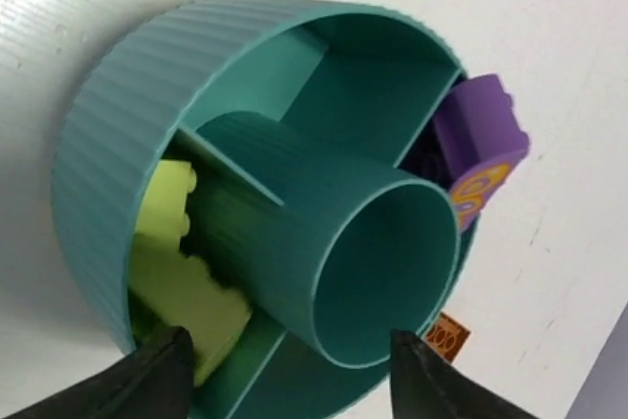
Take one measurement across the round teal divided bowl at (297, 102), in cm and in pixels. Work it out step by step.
Actual size ~ 12.5 cm
Edge pixels: (58, 230), (448, 203)
Apparent size = sqrt((448 - 58)**2 + (230 - 203)**2) = 391 px
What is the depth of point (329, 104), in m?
0.226
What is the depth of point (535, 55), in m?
0.373
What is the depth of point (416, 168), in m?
0.209
